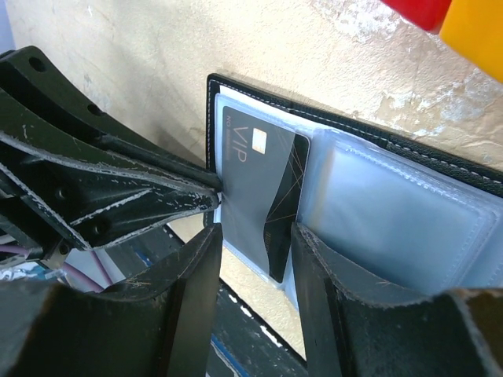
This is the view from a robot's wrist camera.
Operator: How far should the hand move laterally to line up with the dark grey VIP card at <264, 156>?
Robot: Right by 0.005 m
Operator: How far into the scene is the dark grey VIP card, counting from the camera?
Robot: About 0.148 m
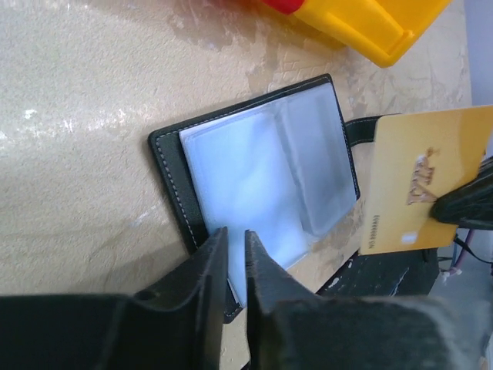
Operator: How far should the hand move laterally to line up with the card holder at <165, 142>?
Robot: Left by 0.030 m
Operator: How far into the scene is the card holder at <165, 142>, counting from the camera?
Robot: About 0.132 m
